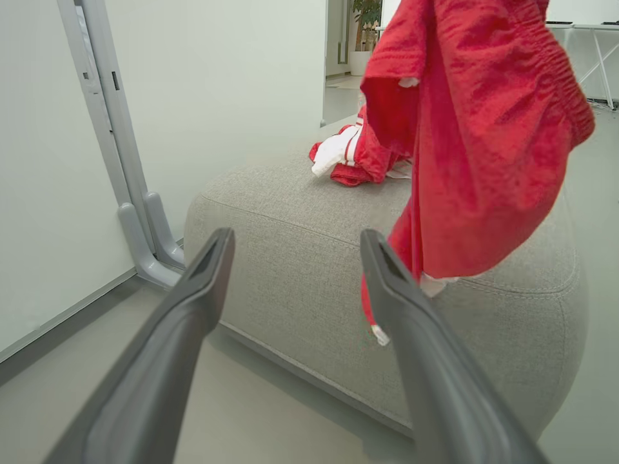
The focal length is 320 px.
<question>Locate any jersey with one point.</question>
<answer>(x=352, y=155)</answer>
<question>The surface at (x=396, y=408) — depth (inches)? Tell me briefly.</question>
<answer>Estimated at 16 inches.</answer>
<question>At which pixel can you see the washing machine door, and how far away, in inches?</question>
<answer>I'd need a view that shows the washing machine door, and this one doesn't.</answer>
